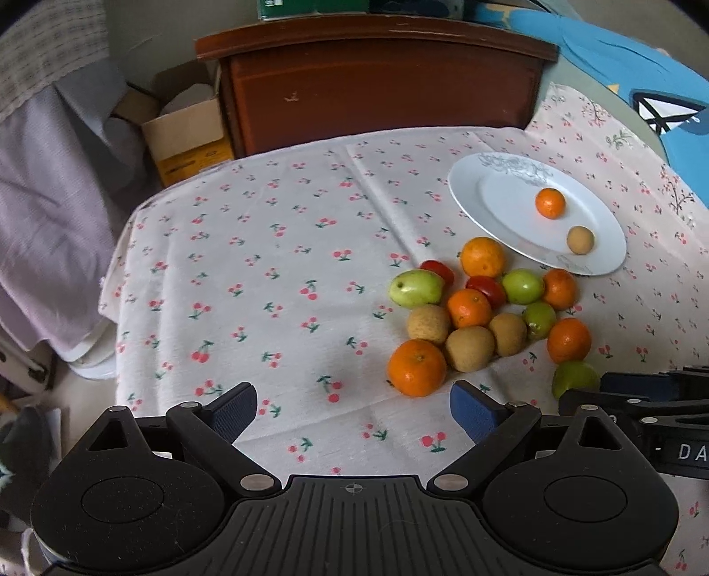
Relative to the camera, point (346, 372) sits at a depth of 7.7 in.
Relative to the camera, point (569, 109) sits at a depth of 13.7 in.
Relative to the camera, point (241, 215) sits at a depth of 11.7 in.
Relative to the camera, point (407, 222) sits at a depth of 11.1 in.
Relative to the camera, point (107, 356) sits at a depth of 19.7 in.
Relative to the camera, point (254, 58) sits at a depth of 10.5 in.
